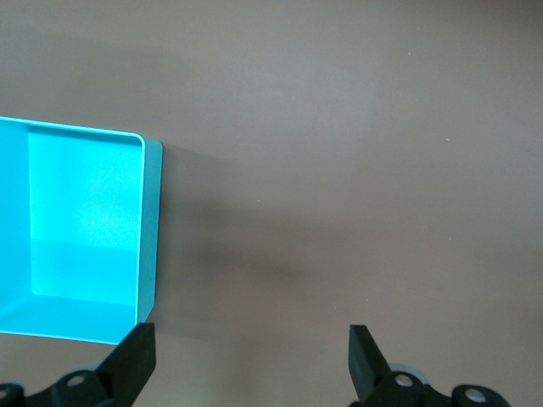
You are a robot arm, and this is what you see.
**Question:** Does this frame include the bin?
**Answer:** yes

